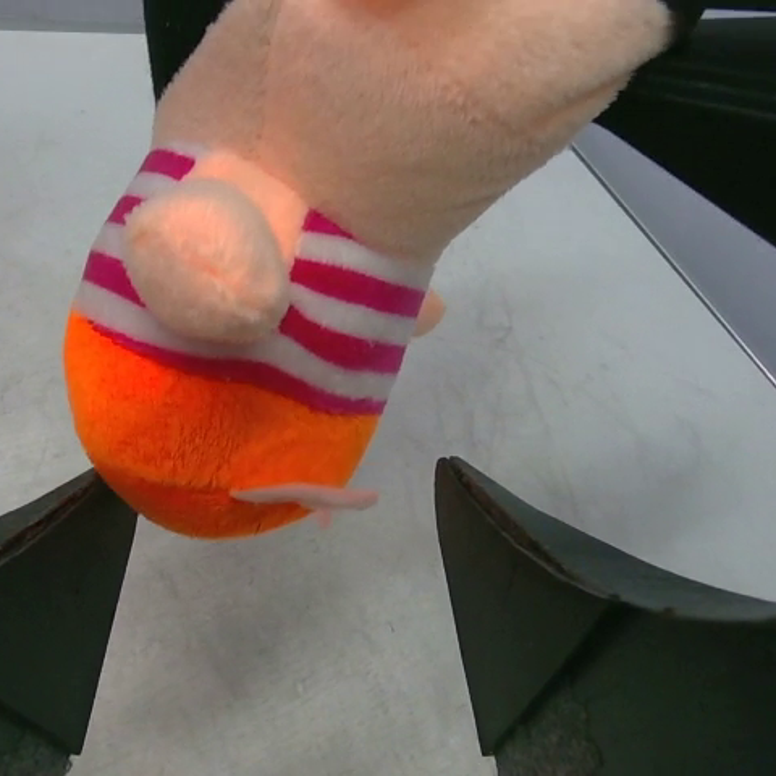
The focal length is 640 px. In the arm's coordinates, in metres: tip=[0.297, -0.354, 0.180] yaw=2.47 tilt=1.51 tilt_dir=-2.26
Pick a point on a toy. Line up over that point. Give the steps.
Toy: pixel (333, 136)
Where the gripper would land: (289, 468)
Gap right in the image ≈ -0.014 m (measured parallel to the ground, though from here the point appears right of the landing spot)
Gap up in the image ≈ 0.019 m
Image right, in the arm's axes = (cos(yaw), sin(yaw)) = (cos(2.47), sin(2.47)) = (-0.783, 0.622)
Image up, in the arm's axes = (-sin(yaw), cos(yaw)) = (-0.622, -0.783)
Move = gap right × image right + gap up × image up = -0.014 × (-0.783, 0.622) + 0.019 × (-0.622, -0.783) = (-0.001, -0.024) m
Target = tip + move = (0.297, -0.354) + (-0.001, -0.024) = (0.296, -0.378) m
Distance to move = √((-0.001)² + (-0.024)²) = 0.024 m
Lined up before moving (within 0.02 m)? 0.024 ≥ 0.02, so no
